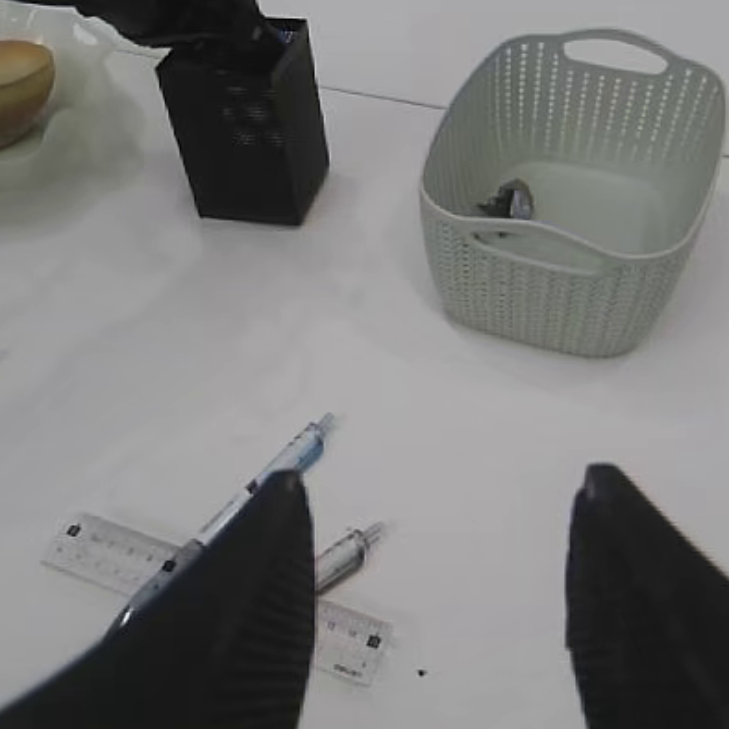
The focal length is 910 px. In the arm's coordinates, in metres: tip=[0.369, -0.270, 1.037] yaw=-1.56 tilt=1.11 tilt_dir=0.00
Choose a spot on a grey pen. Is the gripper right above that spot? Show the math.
Grey pen: at (306, 448)
Where the gripper would land: below the image
Gap right in the image ≈ -0.053 m
Gap up in the image ≈ 0.182 m
Image right, in the arm's axes = (cos(yaw), sin(yaw)) = (cos(-1.56), sin(-1.56)) = (0.011, -1.000)
Image up, in the arm's axes = (-sin(yaw), cos(yaw)) = (1.000, 0.011)
Move = gap right * image right + gap up * image up = -0.053 * (0.011, -1.000) + 0.182 * (1.000, 0.011) = (0.181, 0.055) m
Target = tip + move = (0.369, -0.270) + (0.181, 0.055) = (0.550, -0.215) m
Distance to move = sqrt(0.181^2 + 0.055^2) = 0.189 m
Lined up (within 0.02 m)? 0.189 >= 0.02, so no
